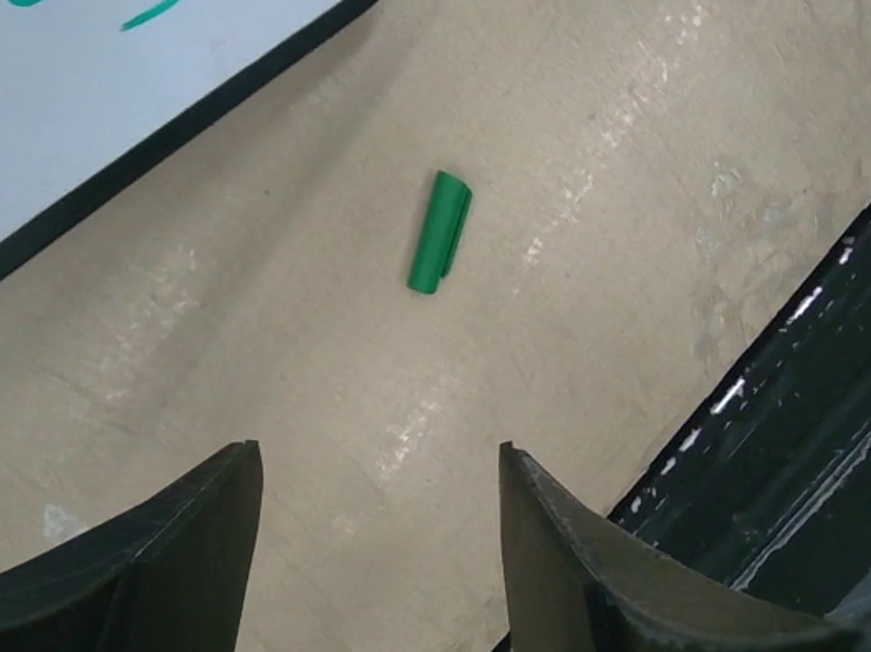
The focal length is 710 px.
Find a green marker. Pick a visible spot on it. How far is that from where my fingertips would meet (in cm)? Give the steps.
Where the fingertips would meet: at (374, 460), depth ≈ 14.8 cm
Green marker: at (447, 206), depth ≈ 24.4 cm
Ahead = object depth - fingertip depth = 24.4 - 14.8 = 9.6 cm
Right of the fingertips ≈ 2.0 cm
Down from the fingertips ≈ -7.2 cm
Straight-line distance = √(ahead² + right² + down²) = √(9.6² + 2.0² + (-7.2)²) = 12.2 cm
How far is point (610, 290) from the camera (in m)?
0.268
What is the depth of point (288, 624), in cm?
29.2
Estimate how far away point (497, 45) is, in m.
0.239
